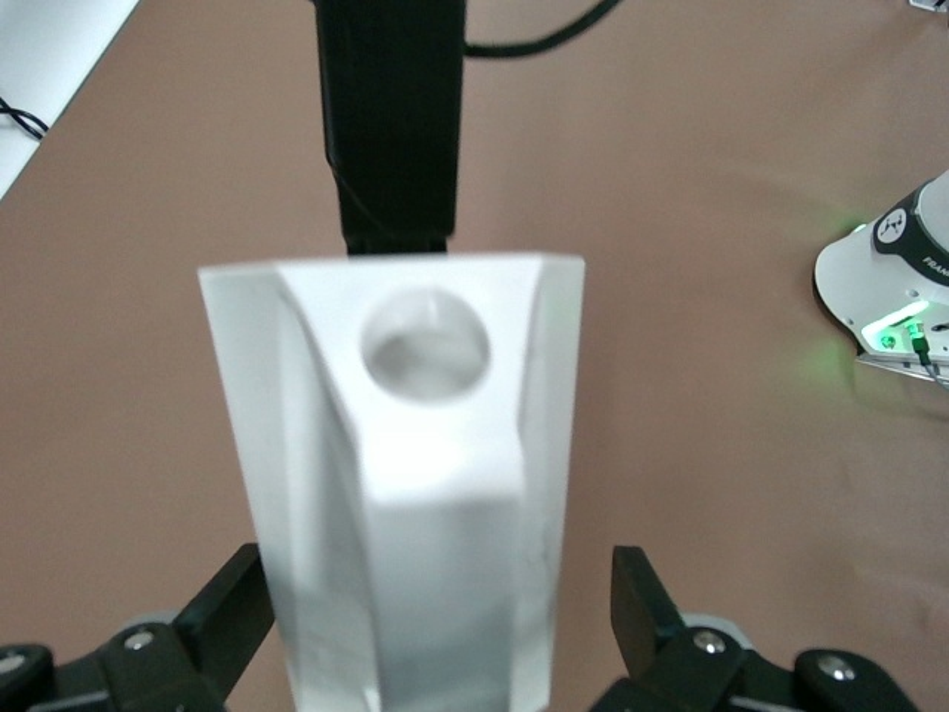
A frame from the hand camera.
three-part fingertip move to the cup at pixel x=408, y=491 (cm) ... left 0.2, up 4.6, back 6.3
